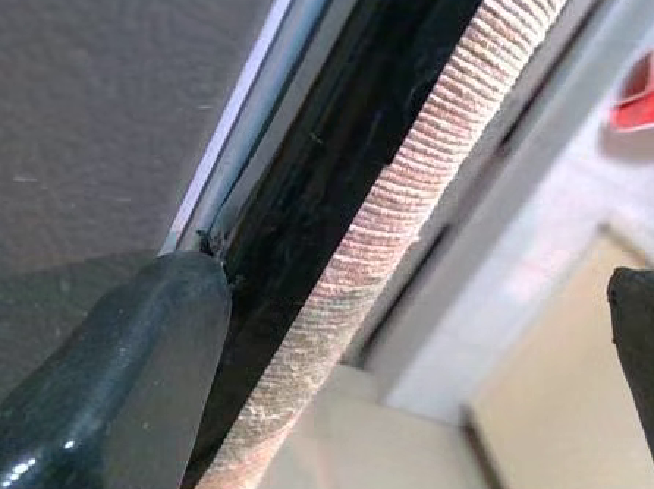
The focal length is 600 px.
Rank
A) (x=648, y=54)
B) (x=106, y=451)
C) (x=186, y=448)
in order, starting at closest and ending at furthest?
(x=106, y=451)
(x=186, y=448)
(x=648, y=54)

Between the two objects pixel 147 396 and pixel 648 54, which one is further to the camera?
pixel 648 54

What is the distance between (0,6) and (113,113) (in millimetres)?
19

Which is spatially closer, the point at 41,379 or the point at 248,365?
the point at 41,379

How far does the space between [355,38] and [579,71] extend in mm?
1113

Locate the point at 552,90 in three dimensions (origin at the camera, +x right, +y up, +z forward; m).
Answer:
(0.426, 0.291, 1.082)

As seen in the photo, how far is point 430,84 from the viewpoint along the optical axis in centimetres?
8.8

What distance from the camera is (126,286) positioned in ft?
0.269

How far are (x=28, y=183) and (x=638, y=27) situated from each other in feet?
3.629

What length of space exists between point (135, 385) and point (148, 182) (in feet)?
0.141

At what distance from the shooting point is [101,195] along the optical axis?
0.099 metres

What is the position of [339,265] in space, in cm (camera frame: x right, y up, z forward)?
(0.2, -0.4, 10.2)

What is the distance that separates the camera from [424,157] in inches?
3.66

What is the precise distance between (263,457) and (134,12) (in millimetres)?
90

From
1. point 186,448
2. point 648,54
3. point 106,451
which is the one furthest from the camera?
point 648,54

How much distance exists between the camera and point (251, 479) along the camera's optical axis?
0.130 m

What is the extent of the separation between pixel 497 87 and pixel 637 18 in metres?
1.079

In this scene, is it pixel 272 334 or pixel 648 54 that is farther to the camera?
pixel 648 54

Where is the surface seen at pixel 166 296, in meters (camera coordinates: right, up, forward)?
(-0.021, -0.007, 0.078)

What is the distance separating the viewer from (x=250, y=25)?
89 millimetres

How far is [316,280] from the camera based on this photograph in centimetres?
10.3

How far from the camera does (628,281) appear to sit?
9.2 cm

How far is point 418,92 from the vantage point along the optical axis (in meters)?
0.089
